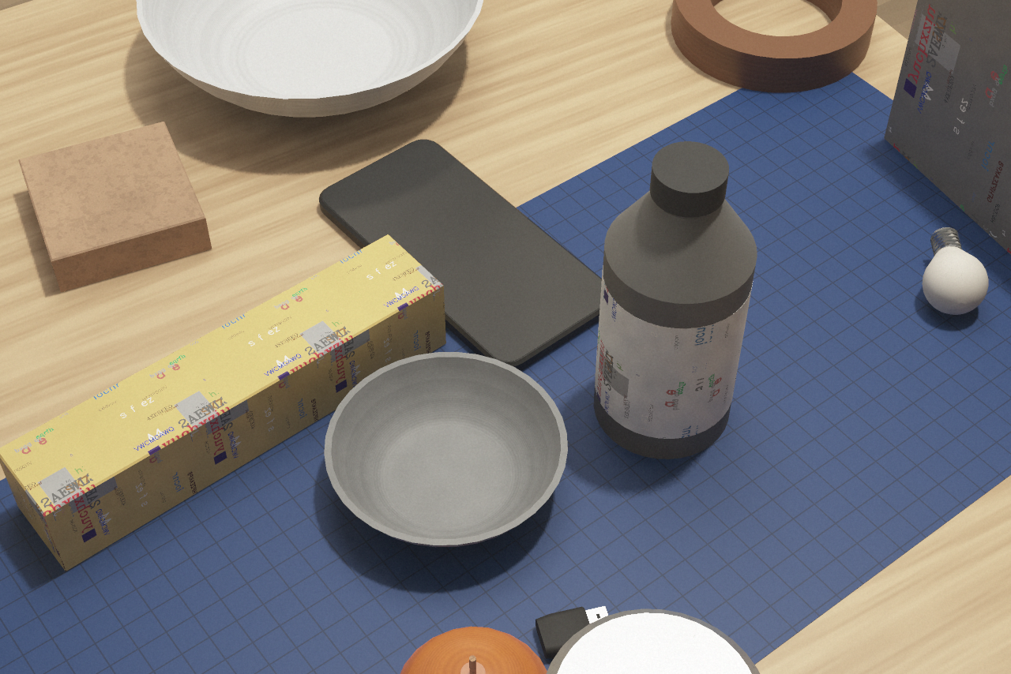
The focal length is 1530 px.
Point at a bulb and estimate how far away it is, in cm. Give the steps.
Pixel: (953, 275)
Endpoints: (924, 293), (972, 255)
Apparent size = √((972 - 924)² + (293 - 255)²) = 61 px
Physical size ≈ 2.9 cm
Depth = focal length × physical size / apparent size = 1530 × 2.9 / 61 = 72.7 cm
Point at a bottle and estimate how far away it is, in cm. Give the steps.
Pixel: (673, 308)
Endpoints: (601, 287), (747, 312)
Apparent size = √((747 - 601)² + (312 - 287)²) = 148 px
Physical size ≈ 6.1 cm
Depth = focal length × physical size / apparent size = 1530 × 6.1 / 148 = 63.1 cm
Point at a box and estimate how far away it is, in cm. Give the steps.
Pixel: (114, 205)
Endpoints: (39, 225), (190, 182)
Apparent size = √((190 - 39)² + (225 - 182)²) = 157 px
Physical size ≈ 7.6 cm
Depth = focal length × physical size / apparent size = 1530 × 7.6 / 157 = 74.1 cm
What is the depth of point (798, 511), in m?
0.666
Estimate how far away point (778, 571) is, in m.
0.645
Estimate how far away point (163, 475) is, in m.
0.648
